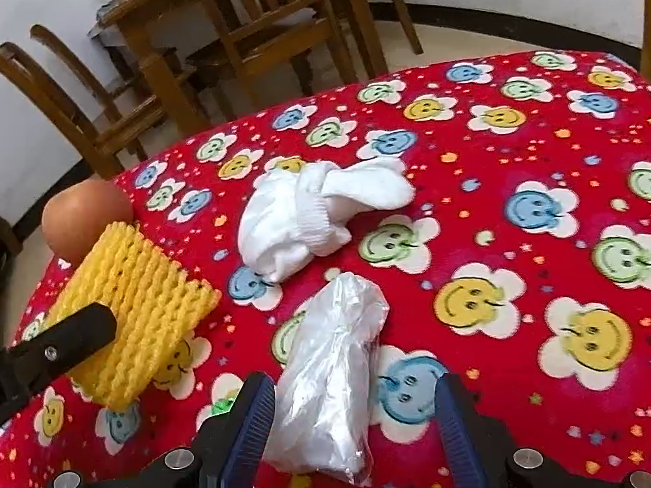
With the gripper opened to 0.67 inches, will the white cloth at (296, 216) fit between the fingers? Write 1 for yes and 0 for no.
0
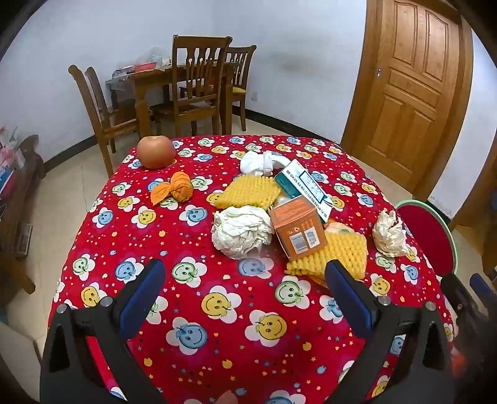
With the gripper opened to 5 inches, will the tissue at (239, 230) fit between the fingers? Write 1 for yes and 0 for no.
1
